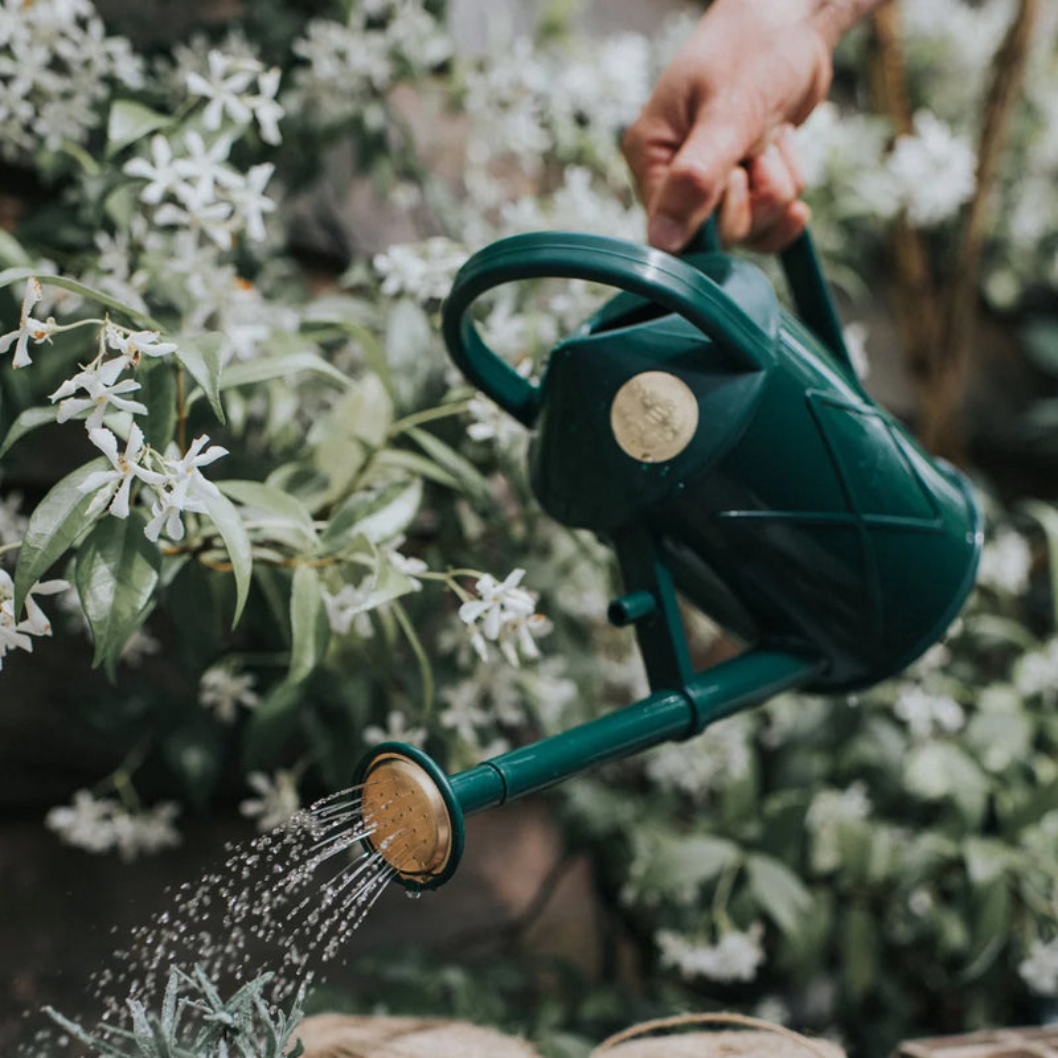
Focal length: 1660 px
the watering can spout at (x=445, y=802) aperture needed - 0.7 inches
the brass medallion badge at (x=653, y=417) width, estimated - 1.5 inches
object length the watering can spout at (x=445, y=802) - 7.7 inches
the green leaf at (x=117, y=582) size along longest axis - 2.6 inches
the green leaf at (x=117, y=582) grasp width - 1.4 inches
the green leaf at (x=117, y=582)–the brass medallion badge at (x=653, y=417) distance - 9.8 inches
